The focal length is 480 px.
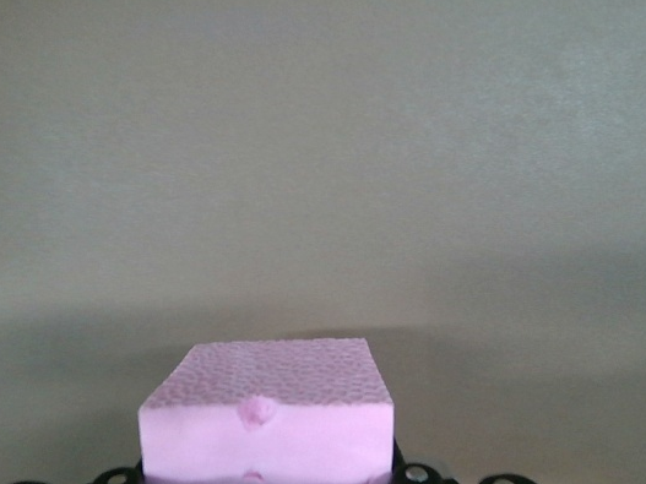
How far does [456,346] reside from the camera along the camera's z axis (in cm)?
21.5

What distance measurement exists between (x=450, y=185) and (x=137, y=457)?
19.4 cm

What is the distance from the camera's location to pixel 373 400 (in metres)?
0.111

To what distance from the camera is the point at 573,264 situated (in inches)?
8.37

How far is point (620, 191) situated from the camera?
0.692 feet

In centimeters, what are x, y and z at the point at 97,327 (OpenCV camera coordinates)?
(-10.6, 4.0, 21.8)

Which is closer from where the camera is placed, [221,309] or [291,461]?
[291,461]

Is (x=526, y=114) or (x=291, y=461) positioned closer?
(x=291, y=461)

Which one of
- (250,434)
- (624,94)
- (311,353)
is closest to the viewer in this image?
(250,434)

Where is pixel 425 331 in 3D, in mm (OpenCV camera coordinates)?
(47, 41, 215)

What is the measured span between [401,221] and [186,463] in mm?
139

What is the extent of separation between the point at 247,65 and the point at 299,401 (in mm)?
156

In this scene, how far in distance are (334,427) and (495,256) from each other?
134 millimetres

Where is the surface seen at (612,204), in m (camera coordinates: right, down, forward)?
(0.127, -0.017, 0.211)

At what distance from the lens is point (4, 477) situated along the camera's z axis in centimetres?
22.3

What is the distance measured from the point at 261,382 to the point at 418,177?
0.126m

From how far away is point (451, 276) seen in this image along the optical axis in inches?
8.43

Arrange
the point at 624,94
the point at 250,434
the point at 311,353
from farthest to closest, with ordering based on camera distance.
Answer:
the point at 624,94 → the point at 311,353 → the point at 250,434

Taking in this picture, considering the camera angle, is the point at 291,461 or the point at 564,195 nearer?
the point at 291,461

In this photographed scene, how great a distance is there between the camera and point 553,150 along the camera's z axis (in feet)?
0.691

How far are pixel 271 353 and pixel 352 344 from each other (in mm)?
29

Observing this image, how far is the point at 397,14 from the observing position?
20.9 centimetres

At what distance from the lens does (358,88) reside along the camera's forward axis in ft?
0.692
